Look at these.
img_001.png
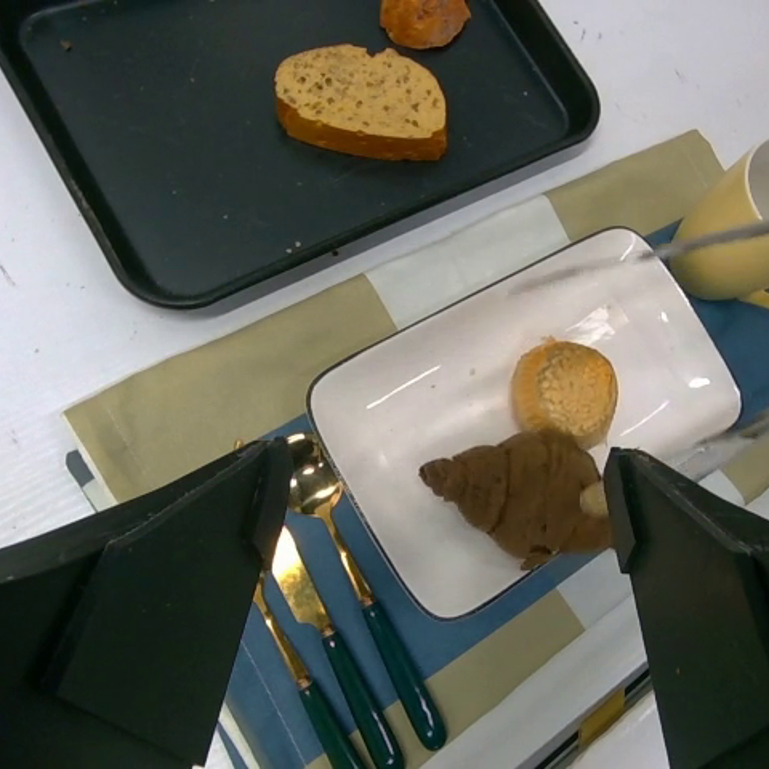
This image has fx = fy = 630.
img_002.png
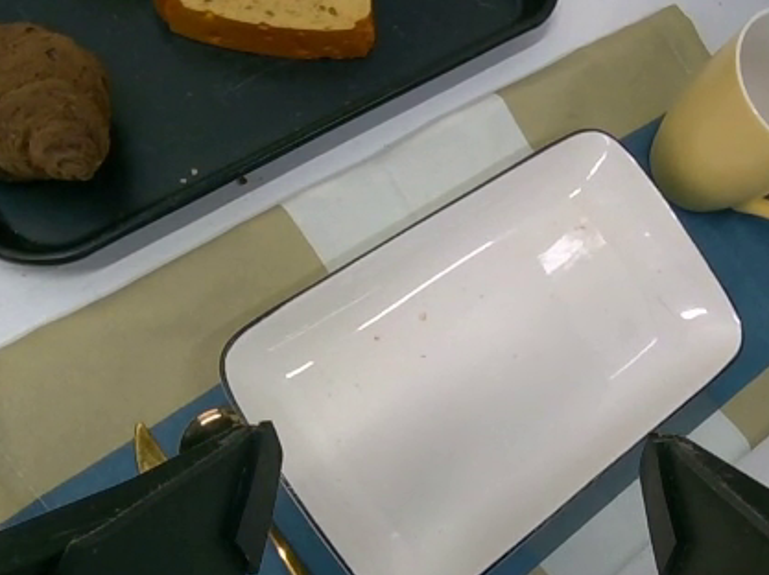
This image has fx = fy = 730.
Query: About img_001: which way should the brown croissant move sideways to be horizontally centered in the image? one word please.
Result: Left.
